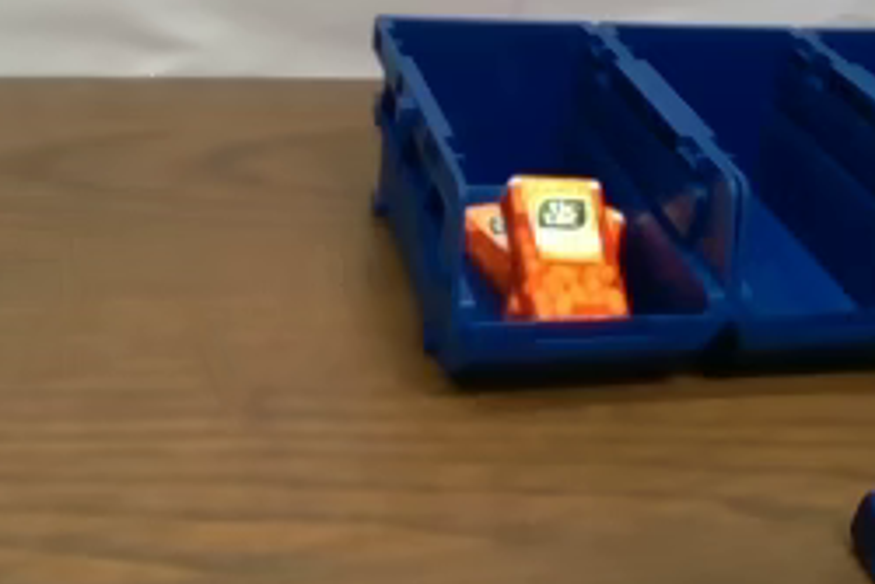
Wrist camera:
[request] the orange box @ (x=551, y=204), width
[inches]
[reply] 1.6 inches
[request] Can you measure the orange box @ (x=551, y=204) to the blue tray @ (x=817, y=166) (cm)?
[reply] 15.0 centimetres
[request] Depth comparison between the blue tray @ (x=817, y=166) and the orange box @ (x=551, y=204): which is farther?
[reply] the blue tray
